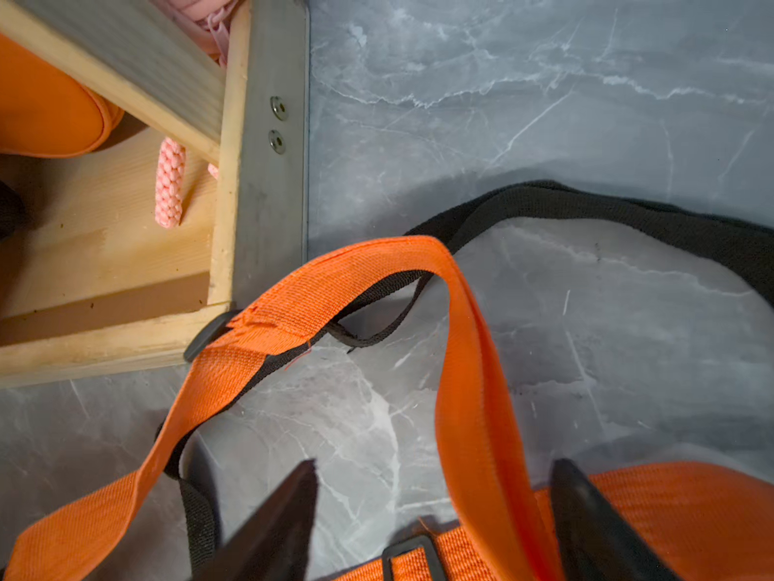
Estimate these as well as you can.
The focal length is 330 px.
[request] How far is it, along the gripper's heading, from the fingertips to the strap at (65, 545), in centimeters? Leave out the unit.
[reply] 2.0
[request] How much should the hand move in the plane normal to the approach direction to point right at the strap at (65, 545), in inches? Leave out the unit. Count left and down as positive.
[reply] (+6.5, +2.9)
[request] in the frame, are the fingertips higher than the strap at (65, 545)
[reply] yes
